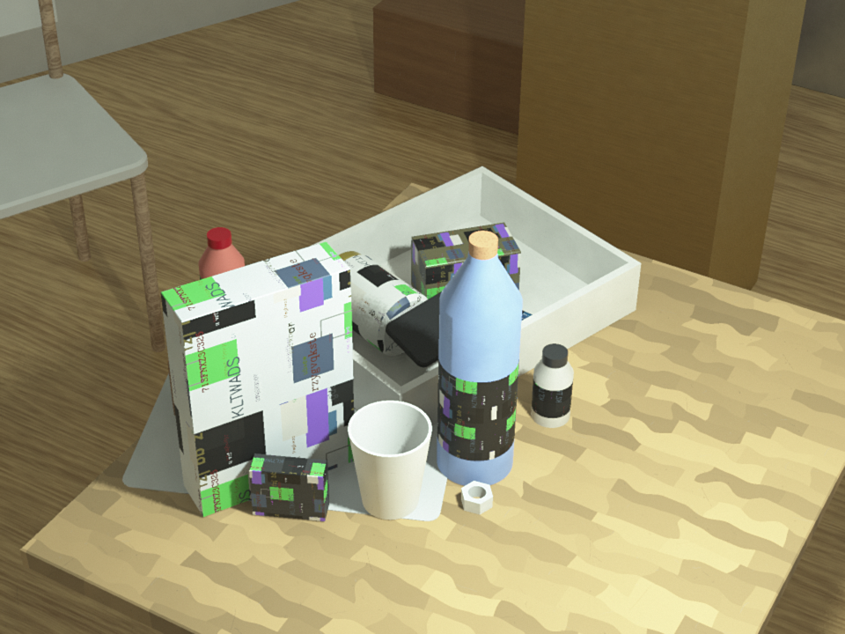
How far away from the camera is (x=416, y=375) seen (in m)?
1.90

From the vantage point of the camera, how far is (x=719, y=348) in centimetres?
194.8

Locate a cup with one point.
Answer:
[393,474]

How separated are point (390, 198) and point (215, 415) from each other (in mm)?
2060

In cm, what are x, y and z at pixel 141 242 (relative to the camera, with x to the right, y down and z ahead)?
(-55.0, -14.6, 301.9)

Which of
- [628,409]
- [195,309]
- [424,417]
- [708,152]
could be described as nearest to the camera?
[195,309]

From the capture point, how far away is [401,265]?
207.7 cm

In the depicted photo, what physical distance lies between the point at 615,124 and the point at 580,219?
0.24 metres

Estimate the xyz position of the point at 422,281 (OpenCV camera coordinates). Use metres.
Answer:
(0.001, -0.046, 1.973)

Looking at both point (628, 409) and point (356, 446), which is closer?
point (356, 446)

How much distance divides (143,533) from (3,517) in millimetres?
1219

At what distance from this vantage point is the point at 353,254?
195.5 centimetres

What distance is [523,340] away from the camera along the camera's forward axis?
1.87 metres

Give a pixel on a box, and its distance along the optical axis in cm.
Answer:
(290, 487), 167.4 cm

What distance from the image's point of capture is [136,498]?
5.670 ft

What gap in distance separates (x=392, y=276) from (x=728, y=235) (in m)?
1.28

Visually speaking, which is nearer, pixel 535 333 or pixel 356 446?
pixel 356 446

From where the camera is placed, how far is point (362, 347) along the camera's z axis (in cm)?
193.8

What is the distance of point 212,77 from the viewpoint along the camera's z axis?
4099 millimetres
